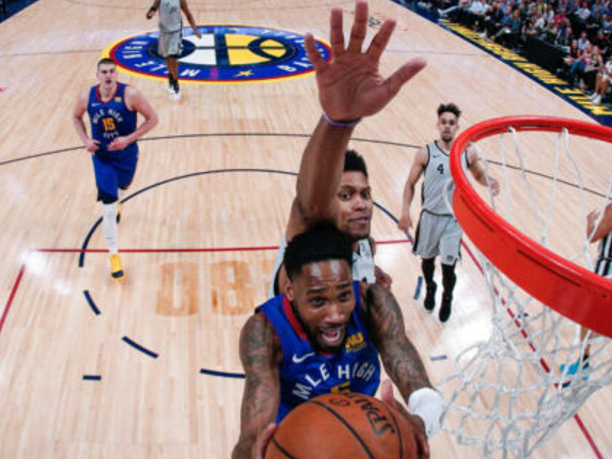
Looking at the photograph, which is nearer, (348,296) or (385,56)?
(348,296)

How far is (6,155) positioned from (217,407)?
547 centimetres

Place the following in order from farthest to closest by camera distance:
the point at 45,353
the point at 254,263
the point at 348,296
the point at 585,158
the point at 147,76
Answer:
1. the point at 147,76
2. the point at 585,158
3. the point at 254,263
4. the point at 45,353
5. the point at 348,296

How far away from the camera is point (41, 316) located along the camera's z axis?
16.2 ft

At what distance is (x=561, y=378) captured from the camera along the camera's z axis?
282 centimetres

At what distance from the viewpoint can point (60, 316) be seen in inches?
194

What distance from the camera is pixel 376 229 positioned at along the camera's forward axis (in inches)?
245

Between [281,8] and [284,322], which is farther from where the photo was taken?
[281,8]

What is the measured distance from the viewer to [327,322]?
216 centimetres

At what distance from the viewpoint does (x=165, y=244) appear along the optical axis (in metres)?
5.93

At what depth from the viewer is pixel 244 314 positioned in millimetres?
4966

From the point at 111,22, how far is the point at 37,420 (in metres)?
13.4

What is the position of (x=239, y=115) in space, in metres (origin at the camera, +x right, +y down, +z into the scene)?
(-1.03, -1.77, 9.30)

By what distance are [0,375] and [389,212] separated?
4.08 metres

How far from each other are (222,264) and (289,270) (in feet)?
11.3

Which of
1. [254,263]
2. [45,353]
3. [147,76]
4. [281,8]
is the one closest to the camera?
[45,353]

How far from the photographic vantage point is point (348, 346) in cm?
233

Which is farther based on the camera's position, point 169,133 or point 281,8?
point 281,8

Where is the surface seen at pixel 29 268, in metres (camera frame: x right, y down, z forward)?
(-2.57, 0.37, 5.52)

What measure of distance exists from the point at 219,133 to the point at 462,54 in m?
7.20

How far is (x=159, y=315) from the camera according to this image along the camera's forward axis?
4960 millimetres

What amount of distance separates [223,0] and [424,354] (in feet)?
53.0

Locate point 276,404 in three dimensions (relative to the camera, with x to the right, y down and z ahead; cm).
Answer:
(-11, 62, 207)
